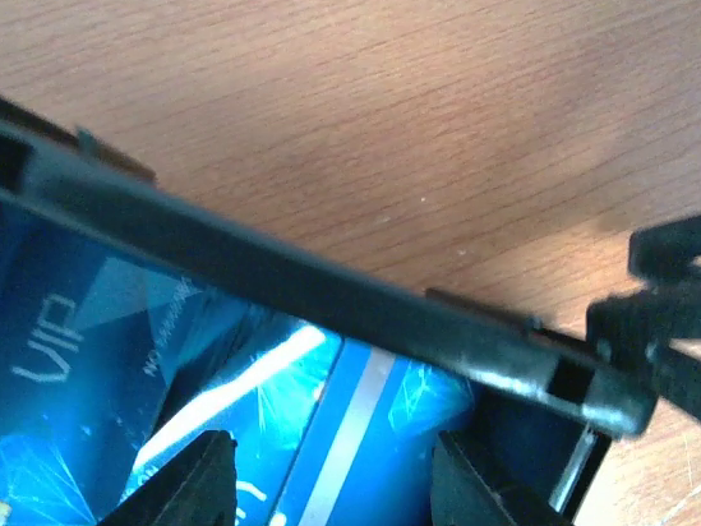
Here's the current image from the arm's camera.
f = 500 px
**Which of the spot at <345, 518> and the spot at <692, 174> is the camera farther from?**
the spot at <692, 174>

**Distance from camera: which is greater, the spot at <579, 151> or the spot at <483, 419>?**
the spot at <579, 151>

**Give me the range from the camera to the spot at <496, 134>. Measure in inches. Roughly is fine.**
6 in

